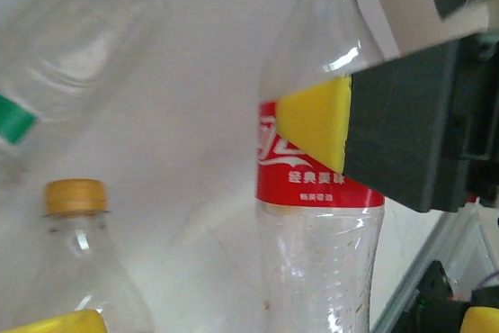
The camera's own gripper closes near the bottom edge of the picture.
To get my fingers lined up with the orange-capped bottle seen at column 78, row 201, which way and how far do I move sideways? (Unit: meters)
0.11 to the left
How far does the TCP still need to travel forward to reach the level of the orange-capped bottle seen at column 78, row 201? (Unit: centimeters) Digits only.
9
